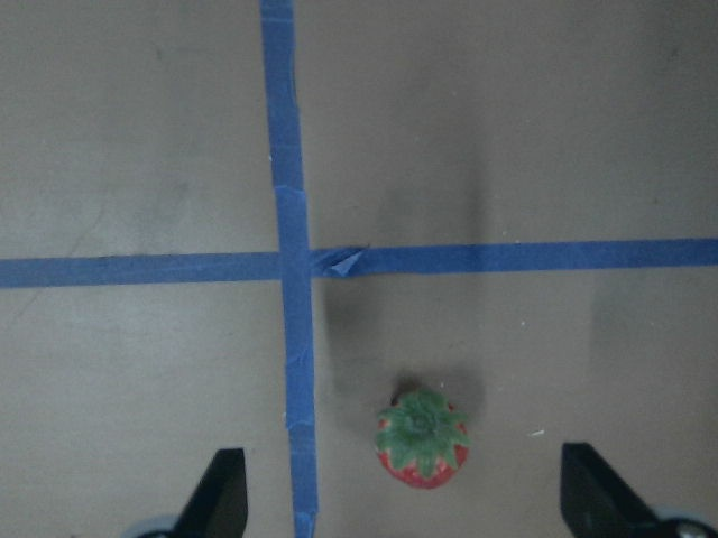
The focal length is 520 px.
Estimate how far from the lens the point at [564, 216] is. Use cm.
around 17.6 cm
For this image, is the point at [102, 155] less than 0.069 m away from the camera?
no
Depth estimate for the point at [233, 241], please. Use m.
around 0.175 m
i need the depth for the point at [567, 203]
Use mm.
around 175 mm
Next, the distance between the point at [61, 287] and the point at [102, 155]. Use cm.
around 4.8 cm
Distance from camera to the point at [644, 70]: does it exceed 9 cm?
yes
